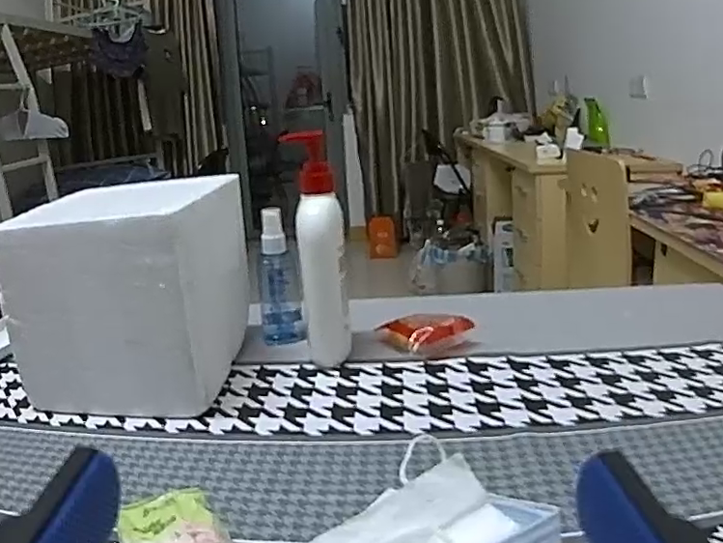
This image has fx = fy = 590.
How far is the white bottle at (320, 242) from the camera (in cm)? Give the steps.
True size ≈ 20.0 cm
Edges: (308, 133), (335, 365)
Size in the image = sqrt((335 - 308)^2 + (365 - 133)^2) = 234 px
Depth = focal length * true size / size in the image = 590 * 20.0 / 234 = 50.4 cm
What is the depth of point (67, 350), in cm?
43.1
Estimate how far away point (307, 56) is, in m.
3.93
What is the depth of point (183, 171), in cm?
396.3
